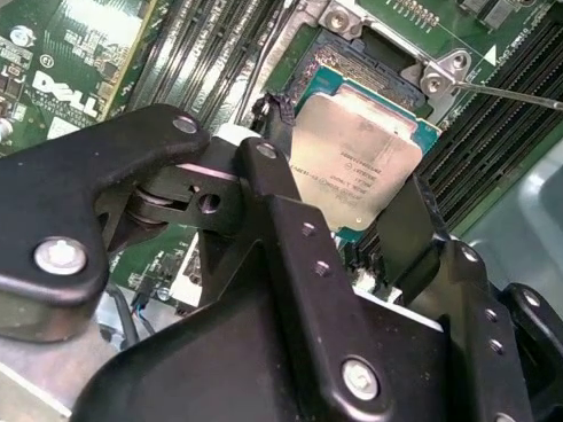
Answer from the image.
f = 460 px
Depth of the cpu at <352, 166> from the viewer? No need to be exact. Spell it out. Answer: Six inches
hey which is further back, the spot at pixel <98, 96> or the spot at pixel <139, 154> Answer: The spot at pixel <98, 96>
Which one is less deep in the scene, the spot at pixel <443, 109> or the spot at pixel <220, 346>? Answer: The spot at pixel <220, 346>
